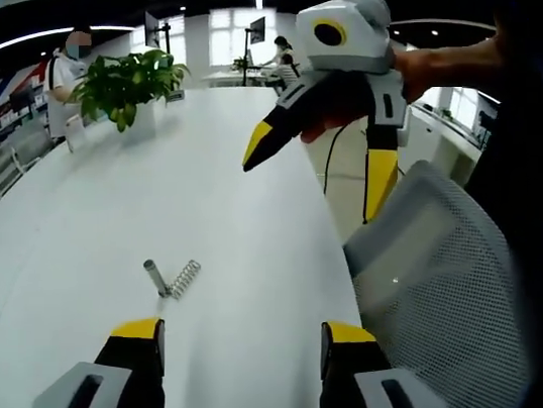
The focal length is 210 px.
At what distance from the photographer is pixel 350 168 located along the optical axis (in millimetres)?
2203

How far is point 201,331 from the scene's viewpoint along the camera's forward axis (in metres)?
0.180

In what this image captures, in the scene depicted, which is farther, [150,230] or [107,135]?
[107,135]

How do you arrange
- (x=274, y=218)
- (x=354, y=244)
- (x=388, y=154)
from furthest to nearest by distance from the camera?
1. (x=274, y=218)
2. (x=354, y=244)
3. (x=388, y=154)

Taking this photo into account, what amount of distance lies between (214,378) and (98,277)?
0.204 meters

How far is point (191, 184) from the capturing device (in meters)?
0.384

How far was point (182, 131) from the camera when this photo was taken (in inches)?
24.73

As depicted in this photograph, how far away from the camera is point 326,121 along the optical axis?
0.198 metres

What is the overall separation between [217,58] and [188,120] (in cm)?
506.2

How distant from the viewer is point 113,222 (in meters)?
0.288

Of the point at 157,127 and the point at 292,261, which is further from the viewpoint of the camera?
the point at 157,127

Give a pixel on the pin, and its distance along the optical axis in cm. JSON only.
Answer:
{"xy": [154, 275], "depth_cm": 18.1}

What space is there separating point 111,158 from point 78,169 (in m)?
0.127

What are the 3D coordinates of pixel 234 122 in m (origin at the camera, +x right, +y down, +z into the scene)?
(-0.122, -0.286, 0.701)

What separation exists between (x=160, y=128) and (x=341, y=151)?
7.484 ft

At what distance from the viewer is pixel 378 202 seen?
4.53 inches

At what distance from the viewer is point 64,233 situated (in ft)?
0.825

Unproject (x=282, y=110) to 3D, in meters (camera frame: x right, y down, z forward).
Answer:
(0.011, -0.086, 0.185)

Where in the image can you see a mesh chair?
(434,277)
